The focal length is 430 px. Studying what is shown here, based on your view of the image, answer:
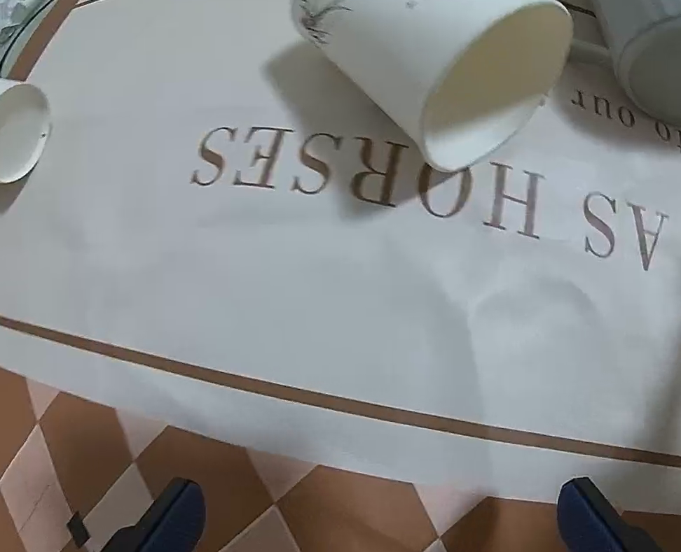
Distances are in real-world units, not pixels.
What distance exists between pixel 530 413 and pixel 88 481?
7.07 inches

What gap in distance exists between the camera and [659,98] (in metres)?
0.14

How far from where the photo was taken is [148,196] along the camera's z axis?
0.17m

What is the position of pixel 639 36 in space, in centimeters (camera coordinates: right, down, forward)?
(10.9, -10.0, 11.7)

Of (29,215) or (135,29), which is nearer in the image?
(29,215)

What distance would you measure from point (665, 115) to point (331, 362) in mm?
189

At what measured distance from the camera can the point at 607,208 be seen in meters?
0.15

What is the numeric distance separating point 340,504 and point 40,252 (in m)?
0.18

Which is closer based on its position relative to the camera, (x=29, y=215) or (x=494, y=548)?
(x=494, y=548)

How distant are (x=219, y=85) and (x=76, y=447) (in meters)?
0.17

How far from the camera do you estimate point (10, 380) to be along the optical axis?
0.16 metres

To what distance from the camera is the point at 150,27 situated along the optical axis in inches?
7.99

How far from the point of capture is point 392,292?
0.15 metres

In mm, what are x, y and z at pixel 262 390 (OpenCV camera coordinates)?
(-28, 39, 145)

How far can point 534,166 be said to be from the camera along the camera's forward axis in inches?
6.12

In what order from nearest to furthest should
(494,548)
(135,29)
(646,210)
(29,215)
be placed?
(494,548) → (646,210) → (29,215) → (135,29)

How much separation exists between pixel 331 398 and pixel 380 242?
5.8 centimetres

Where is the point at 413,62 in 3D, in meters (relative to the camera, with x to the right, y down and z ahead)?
(0.019, -0.062, 0.110)

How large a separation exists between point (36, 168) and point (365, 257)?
0.620ft

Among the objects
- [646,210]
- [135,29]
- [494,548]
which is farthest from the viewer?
[135,29]

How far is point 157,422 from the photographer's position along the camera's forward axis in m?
0.15

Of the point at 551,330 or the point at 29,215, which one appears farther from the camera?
the point at 29,215

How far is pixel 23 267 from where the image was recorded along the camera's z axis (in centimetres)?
17.3
